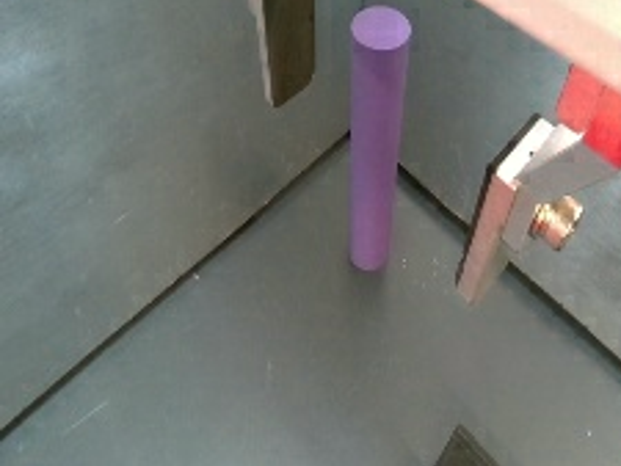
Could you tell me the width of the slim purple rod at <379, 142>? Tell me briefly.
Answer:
The breadth of the slim purple rod at <379, 142> is about 2.9 centimeters.
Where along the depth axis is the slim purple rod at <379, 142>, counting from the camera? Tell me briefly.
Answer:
The distance from the camera to the slim purple rod at <379, 142> is 26.2 centimeters.
